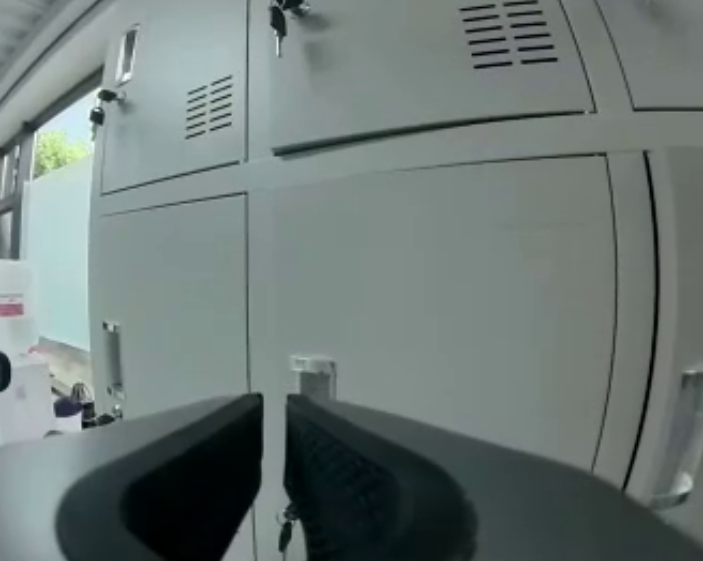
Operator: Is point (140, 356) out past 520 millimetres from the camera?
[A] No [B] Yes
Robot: [A] No
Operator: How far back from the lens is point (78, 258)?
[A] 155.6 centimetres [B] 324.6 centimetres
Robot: [A] 155.6 centimetres
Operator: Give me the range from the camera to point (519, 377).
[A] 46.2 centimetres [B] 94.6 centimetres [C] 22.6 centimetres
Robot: [C] 22.6 centimetres
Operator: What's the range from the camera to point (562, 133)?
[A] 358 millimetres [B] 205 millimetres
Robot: [B] 205 millimetres
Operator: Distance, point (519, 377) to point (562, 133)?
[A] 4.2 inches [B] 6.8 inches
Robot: [B] 6.8 inches
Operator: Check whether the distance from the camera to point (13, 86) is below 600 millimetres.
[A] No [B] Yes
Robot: [A] No
